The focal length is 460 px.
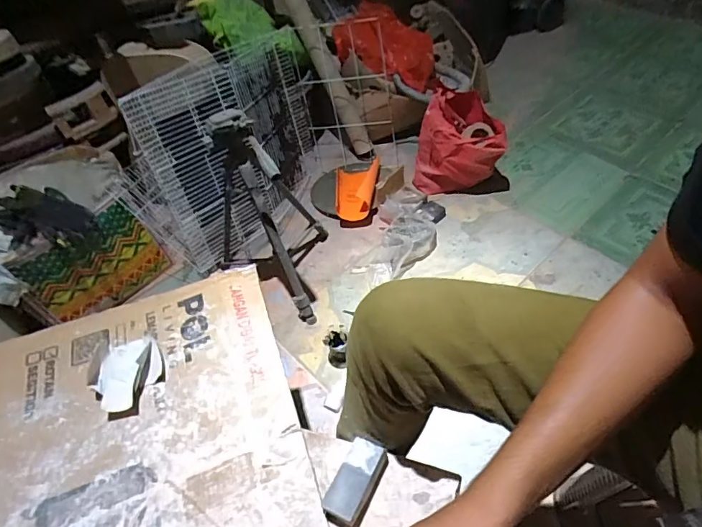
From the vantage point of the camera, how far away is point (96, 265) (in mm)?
1216

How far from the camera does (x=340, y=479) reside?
0.549 m

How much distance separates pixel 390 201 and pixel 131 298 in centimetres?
77.5

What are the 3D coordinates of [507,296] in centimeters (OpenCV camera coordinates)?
(16.3, 3.5, 46.4)

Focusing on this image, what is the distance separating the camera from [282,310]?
1.309 meters

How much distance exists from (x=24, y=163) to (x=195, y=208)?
0.513 metres

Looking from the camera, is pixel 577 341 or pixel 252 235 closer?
pixel 577 341

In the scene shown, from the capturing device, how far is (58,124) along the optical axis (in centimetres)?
136.7

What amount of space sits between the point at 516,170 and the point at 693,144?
2.114 ft

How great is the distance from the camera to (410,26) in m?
1.647

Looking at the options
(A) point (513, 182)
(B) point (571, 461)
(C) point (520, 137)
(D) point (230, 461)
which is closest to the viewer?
(B) point (571, 461)

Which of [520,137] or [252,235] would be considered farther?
[520,137]

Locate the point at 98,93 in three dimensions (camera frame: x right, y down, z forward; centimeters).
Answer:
(-68.5, -46.6, 133.9)

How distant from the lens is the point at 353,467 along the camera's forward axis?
55.4cm

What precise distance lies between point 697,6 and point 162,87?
7.696 feet

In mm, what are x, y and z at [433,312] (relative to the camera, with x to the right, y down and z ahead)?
(83, 48, 452)

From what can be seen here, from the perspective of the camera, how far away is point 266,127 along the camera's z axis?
132.6cm

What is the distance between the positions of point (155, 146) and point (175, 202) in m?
0.150

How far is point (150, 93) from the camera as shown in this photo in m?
1.052

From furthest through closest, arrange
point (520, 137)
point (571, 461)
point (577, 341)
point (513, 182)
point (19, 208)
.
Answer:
point (520, 137)
point (513, 182)
point (19, 208)
point (577, 341)
point (571, 461)

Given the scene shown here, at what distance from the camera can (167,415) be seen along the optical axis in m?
0.653

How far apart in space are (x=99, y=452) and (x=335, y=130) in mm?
1199

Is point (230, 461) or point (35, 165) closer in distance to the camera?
point (230, 461)
